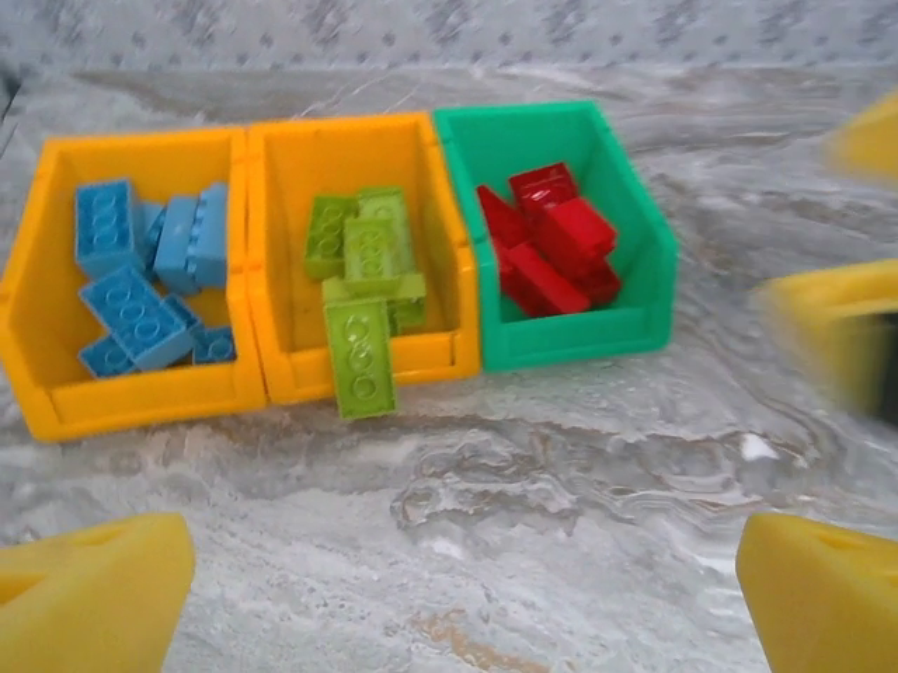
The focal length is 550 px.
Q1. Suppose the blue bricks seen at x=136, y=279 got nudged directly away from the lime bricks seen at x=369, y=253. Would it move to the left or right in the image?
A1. Left.

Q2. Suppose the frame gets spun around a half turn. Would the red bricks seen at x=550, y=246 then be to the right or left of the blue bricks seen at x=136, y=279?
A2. Left.

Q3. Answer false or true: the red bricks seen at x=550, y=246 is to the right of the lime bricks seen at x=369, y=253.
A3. True.

